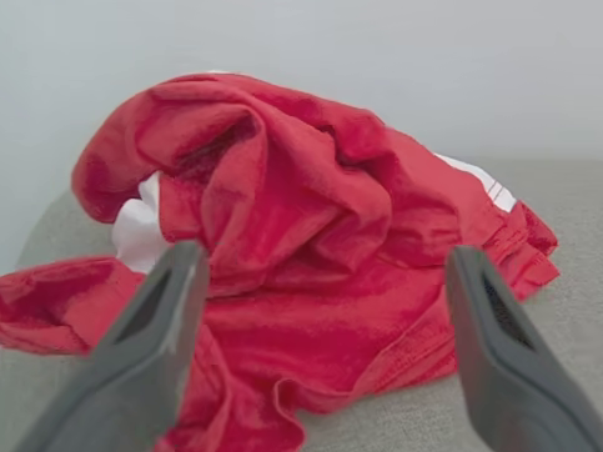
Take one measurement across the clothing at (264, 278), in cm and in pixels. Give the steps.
Actual span ≈ 16.3 cm
Opposite edges: (96, 134), (394, 389)
Span in the image = √((394 - 96)² + (389 - 134)²) = 392 px
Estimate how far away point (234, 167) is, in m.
0.216
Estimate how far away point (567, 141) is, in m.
0.733
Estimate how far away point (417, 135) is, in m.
0.659
